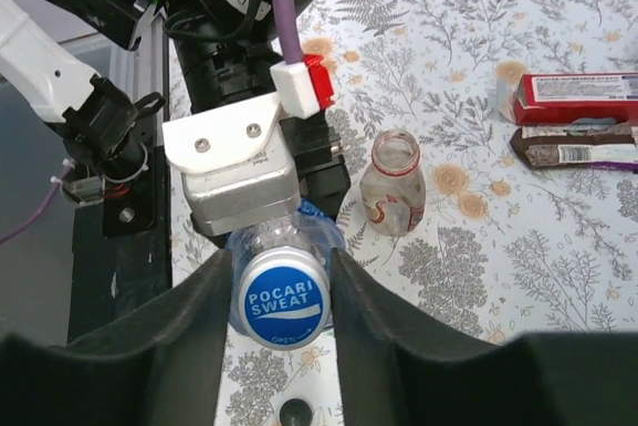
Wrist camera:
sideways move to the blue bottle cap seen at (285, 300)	0.2 centimetres to the right
